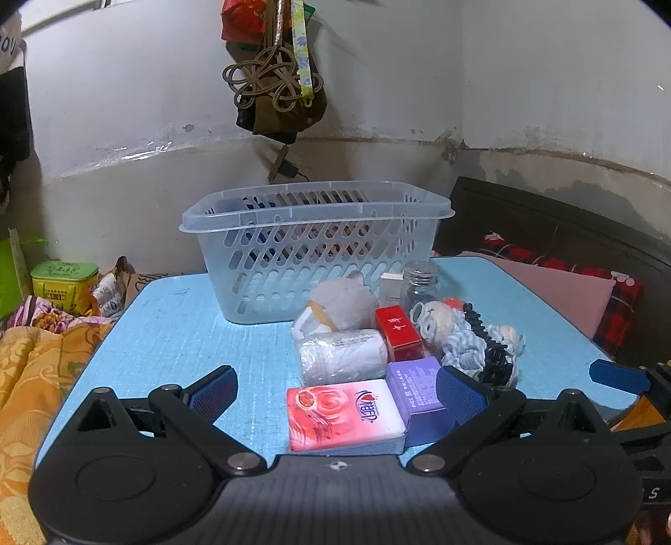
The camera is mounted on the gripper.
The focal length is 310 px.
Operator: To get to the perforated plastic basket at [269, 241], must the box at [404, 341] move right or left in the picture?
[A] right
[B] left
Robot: B
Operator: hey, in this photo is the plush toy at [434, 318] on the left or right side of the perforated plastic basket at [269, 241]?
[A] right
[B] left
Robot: A
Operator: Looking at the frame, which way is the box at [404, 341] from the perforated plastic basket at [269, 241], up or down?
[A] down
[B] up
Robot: A
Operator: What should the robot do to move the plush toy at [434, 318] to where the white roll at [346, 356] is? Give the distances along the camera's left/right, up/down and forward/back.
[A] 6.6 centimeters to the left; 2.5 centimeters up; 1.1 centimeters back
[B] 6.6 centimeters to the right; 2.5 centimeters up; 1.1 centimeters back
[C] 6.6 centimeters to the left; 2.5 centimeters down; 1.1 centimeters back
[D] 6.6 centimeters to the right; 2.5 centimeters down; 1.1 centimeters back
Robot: C
